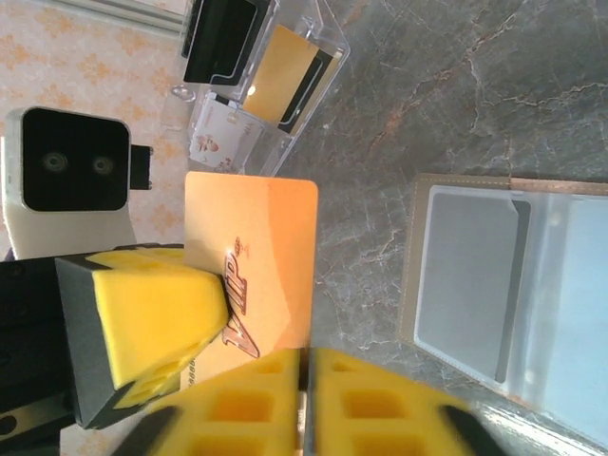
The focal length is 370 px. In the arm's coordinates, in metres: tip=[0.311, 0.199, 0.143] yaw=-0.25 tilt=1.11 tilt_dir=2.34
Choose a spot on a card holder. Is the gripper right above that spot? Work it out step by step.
Card holder: at (513, 275)
Going straight down, the gripper lands at: (556, 314)
Gap right in the picture ≈ -0.017 m
Gap up in the picture ≈ 0.015 m
Picture right, in the arm's axes = (cos(yaw), sin(yaw)) = (cos(-0.25), sin(-0.25)) = (0.969, -0.247)
Picture up, in the arm's axes = (-sin(yaw), cos(yaw)) = (0.247, 0.969)
Move = gap right × picture right + gap up × picture up = -0.017 × (0.969, -0.247) + 0.015 × (0.247, 0.969) = (-0.013, 0.019) m
New position = tip + move = (0.311, 0.199) + (-0.013, 0.019) = (0.298, 0.218) m
Length of the move = √((-0.013)² + 0.019²) = 0.023 m
Lined up (within 0.02 m)? 0.023 ≥ 0.02, so no
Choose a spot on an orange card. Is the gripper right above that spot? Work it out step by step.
Orange card: at (257, 238)
Going straight down, the gripper lands at: (556, 314)
Gap right in the picture ≈ -0.014 m
Gap up in the picture ≈ 0.032 m
Picture right, in the arm's axes = (cos(yaw), sin(yaw)) = (cos(-0.25), sin(-0.25)) = (0.969, -0.247)
Picture up, in the arm's axes = (-sin(yaw), cos(yaw)) = (0.247, 0.969)
Move = gap right × picture right + gap up × picture up = -0.014 × (0.969, -0.247) + 0.032 × (0.247, 0.969) = (-0.006, 0.034) m
New position = tip + move = (0.311, 0.199) + (-0.006, 0.034) = (0.305, 0.233) m
Length of the move = √((-0.006)² + 0.034²) = 0.035 m
Lined up (within 0.02 m)? 0.035 ≥ 0.02, so no
